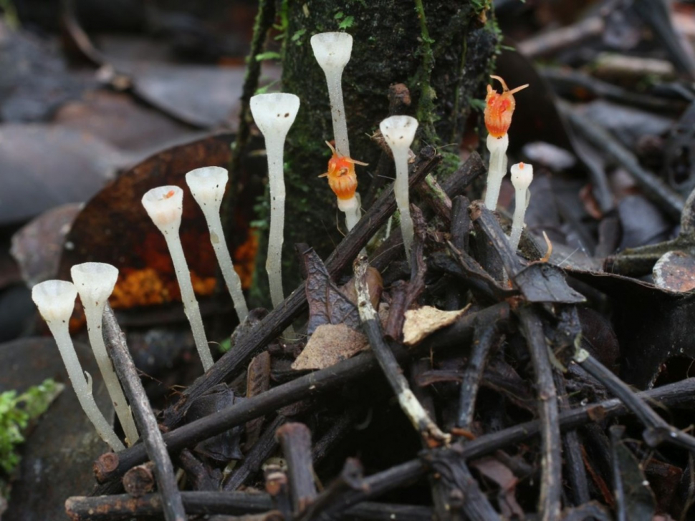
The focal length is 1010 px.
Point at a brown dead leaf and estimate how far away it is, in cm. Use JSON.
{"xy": [330, 347], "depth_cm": 15.6}
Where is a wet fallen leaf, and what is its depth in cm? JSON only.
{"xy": [145, 242], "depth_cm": 22.5}
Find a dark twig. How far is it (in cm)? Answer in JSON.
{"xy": [299, 295], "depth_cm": 16.7}
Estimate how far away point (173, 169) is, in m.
0.22
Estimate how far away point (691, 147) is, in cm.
23.9
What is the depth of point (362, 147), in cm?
19.0
